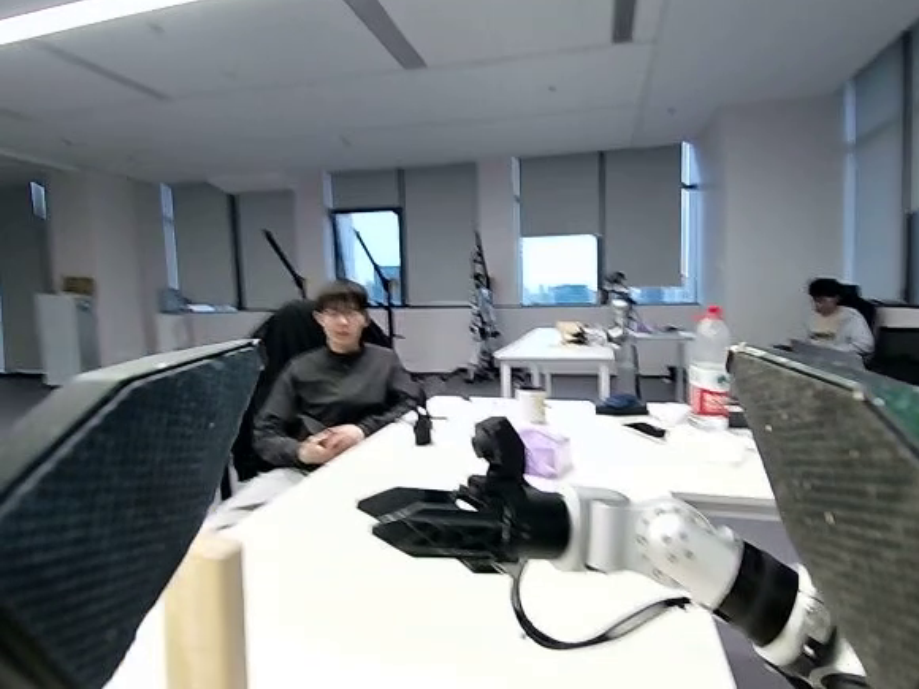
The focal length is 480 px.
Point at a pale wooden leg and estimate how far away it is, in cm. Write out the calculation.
Location: (206, 626)
Opposite edges: (166, 613), (243, 610)
Size in pixels = sqrt((243 - 166)^2 + (613 - 610)^2) = 77 px
Real size ≈ 3.4 cm
Distance = focal length * real size / size in pixels = 480 * 3.4 / 77 = 21.2 cm
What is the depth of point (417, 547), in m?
0.347
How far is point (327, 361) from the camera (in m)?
1.623
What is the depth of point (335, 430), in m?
1.397
